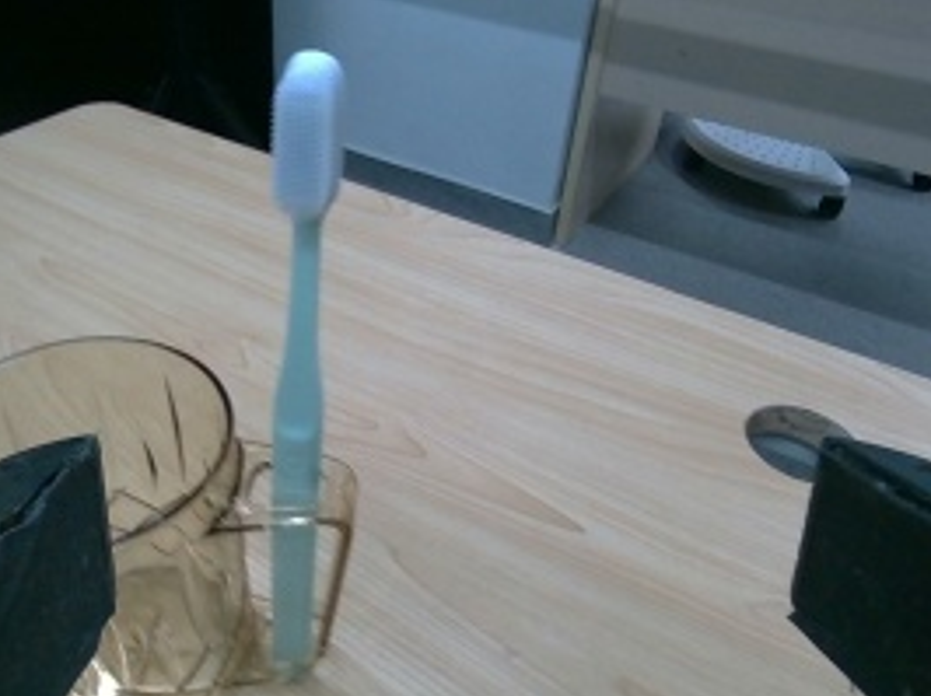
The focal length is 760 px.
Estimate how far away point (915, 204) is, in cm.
184.5
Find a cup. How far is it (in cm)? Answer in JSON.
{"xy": [127, 389], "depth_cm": 22.2}
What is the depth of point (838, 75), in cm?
121.8
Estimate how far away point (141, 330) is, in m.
0.38
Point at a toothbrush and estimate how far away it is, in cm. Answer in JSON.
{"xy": [309, 92], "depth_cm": 13.9}
